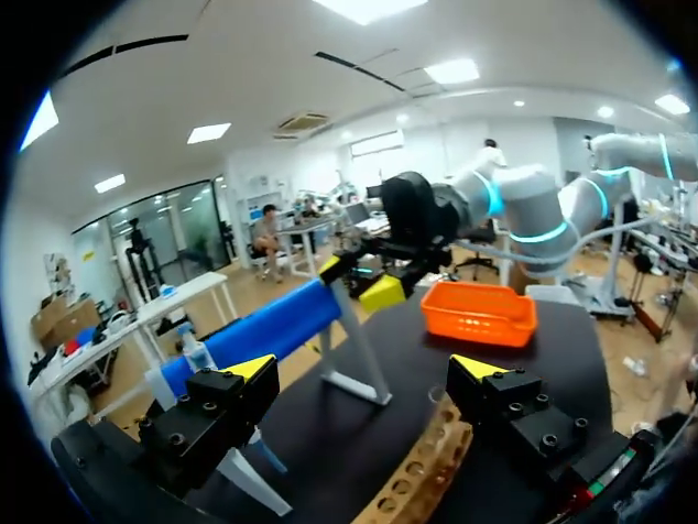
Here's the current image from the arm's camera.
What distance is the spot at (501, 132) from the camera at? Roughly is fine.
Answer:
3.6m
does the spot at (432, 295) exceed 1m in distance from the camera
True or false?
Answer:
False
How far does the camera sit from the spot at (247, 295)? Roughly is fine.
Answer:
3.2m
